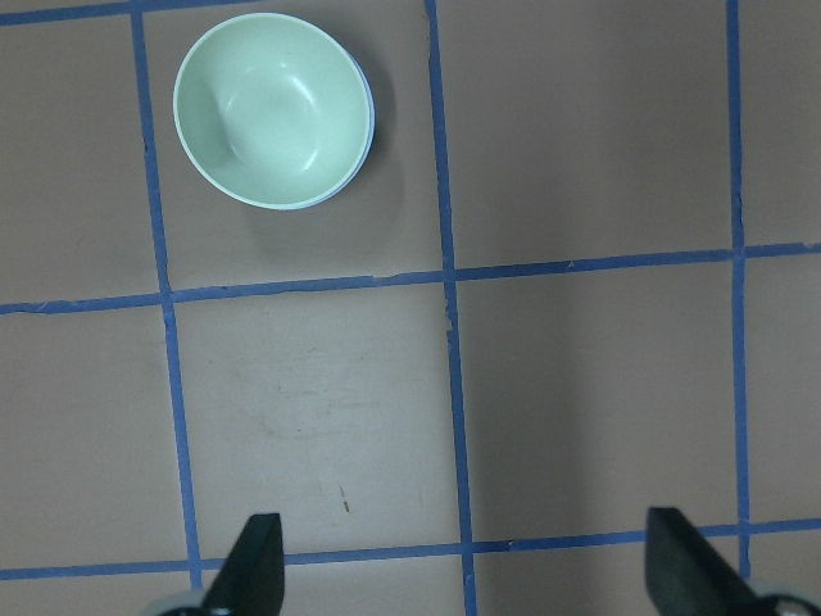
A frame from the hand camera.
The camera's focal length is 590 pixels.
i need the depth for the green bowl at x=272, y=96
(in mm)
477mm.
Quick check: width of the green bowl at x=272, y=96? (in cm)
14.4cm.
